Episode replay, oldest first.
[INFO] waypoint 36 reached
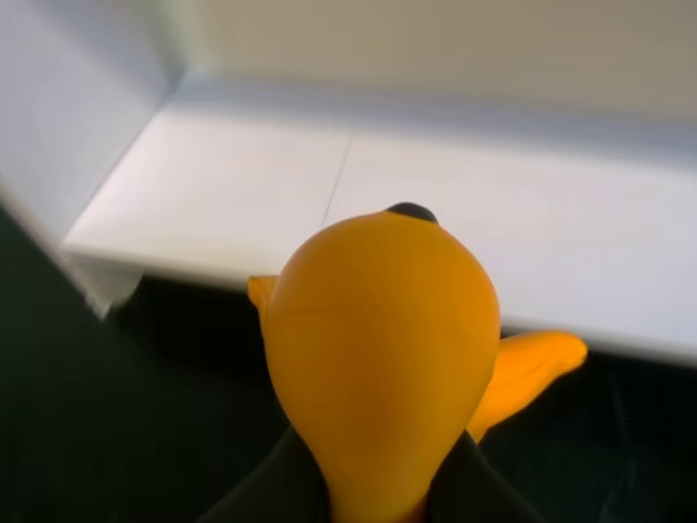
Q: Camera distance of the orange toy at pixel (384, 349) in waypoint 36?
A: roughly 7.1 centimetres
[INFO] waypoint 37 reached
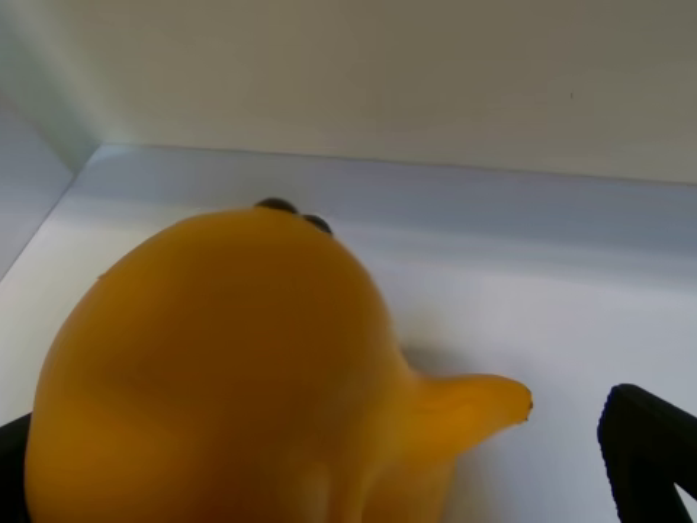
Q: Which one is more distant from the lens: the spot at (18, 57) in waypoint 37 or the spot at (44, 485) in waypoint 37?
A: the spot at (18, 57) in waypoint 37
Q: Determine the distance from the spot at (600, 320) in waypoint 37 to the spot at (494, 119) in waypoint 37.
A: roughly 9.9 centimetres
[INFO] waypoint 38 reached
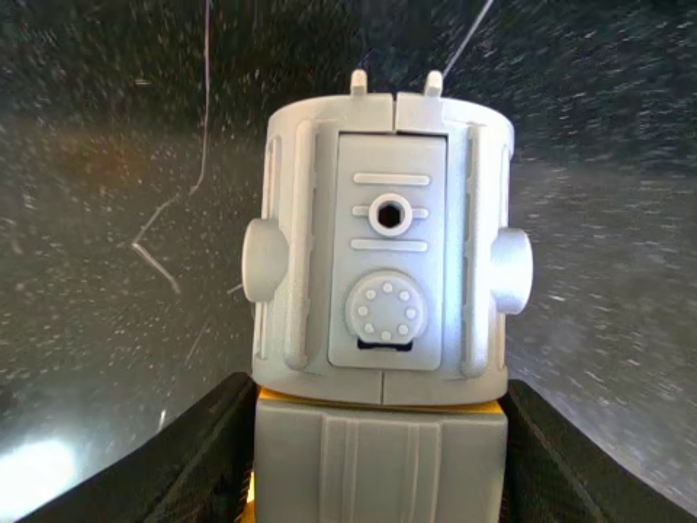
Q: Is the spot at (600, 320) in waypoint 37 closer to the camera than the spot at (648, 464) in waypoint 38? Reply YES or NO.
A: NO
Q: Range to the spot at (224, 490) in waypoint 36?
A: roughly 29.3 centimetres
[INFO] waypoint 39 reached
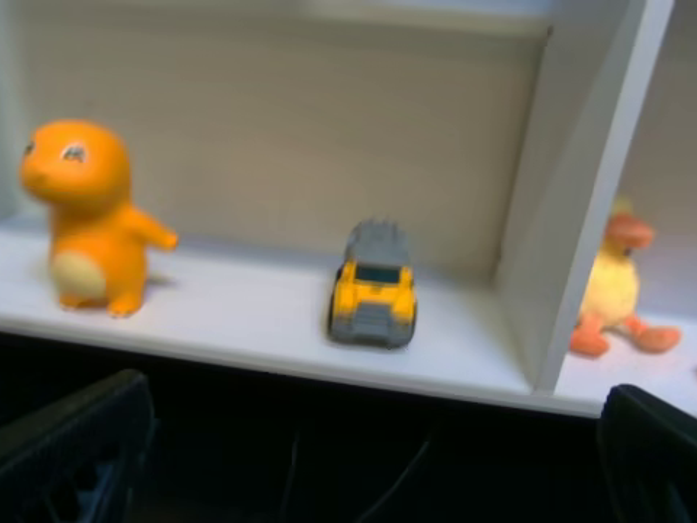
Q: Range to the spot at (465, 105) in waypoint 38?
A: roughly 7.8 centimetres
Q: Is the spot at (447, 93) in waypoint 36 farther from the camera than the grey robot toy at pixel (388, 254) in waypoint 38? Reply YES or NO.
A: YES
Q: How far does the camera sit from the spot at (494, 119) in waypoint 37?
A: roughly 21.6 centimetres
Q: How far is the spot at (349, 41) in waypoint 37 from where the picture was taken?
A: roughly 20.0 centimetres
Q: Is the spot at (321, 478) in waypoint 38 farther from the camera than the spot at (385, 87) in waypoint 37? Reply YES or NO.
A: NO
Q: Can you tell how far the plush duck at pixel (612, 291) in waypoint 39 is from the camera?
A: roughly 36.3 centimetres
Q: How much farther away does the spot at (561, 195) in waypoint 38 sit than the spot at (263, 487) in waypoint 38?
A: roughly 9.7 centimetres
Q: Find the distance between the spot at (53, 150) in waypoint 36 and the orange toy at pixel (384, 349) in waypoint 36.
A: roughly 29.6 centimetres
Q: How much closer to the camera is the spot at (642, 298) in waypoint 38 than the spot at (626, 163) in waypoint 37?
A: 5.9 centimetres
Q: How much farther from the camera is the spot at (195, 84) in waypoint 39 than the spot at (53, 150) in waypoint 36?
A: 16.1 centimetres
